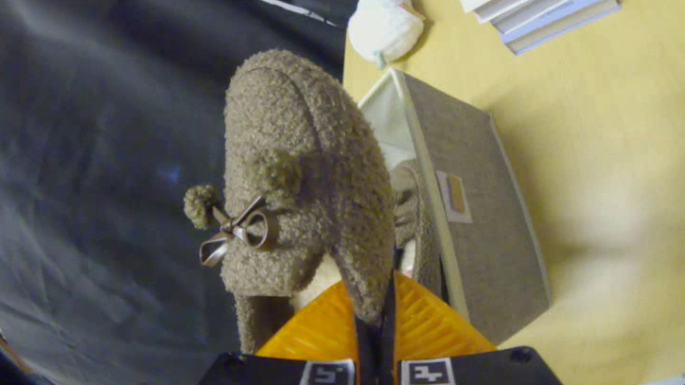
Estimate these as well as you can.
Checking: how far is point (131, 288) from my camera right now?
approximately 484 millimeters
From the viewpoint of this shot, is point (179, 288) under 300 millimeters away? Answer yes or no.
no
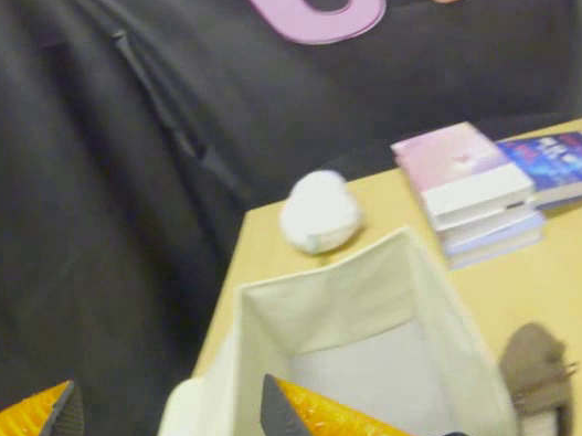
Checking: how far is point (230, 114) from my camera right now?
approximately 837 millimeters
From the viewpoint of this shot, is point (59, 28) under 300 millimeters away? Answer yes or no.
no
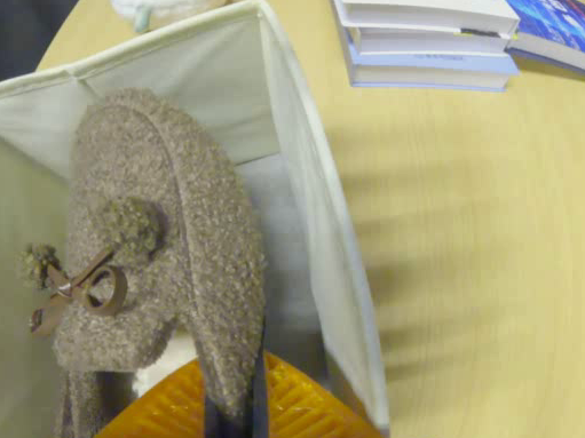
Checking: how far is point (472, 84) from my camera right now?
approximately 311 millimeters
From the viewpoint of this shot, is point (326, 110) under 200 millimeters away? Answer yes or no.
no
